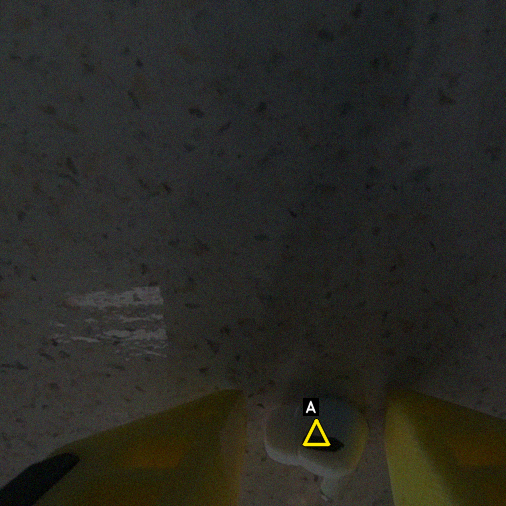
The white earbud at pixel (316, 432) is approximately 21 mm in width.
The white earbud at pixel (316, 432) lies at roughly 85 mm from the camera.
